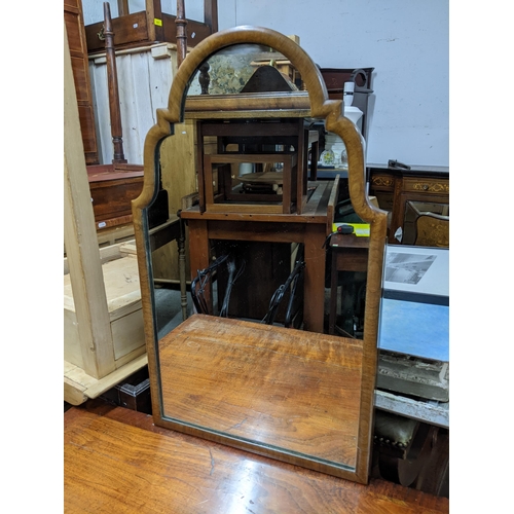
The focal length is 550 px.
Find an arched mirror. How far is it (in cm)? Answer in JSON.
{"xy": [256, 258], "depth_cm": 110.2}
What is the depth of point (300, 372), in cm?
106.0
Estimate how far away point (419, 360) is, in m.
1.147
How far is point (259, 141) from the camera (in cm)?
98.9
